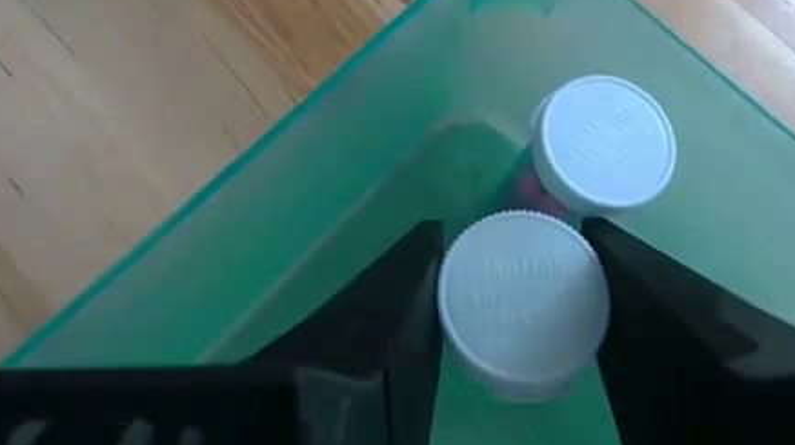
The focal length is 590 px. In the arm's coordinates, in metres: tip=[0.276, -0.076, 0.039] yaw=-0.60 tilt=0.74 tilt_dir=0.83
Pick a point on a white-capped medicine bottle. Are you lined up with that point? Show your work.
White-capped medicine bottle: pixel (523, 302)
Going straight down, the gripper lands at: (523, 243)
Error right in the picture ~ -0.004 m
Error up in the picture ~ -0.012 m
Picture right, in the arm's axes = (cos(yaw), sin(yaw)) = (cos(-0.60), sin(-0.60)) = (0.825, -0.565)
Picture up, in the arm's axes = (-sin(yaw), cos(yaw)) = (0.565, 0.825)
Move = error right * picture right + error up * picture up = -0.004 * (0.825, -0.565) + (-0.012) * (0.565, 0.825) = (-0.010, -0.008) m
New position = tip + move = (0.276, -0.076) + (-0.010, -0.008) = (0.266, -0.084) m
Distance to move = sqrt((-0.010)**2 + (-0.008)**2) = 0.013 m
Lined up (within 0.02 m)? 0.013 < 0.02, so yes
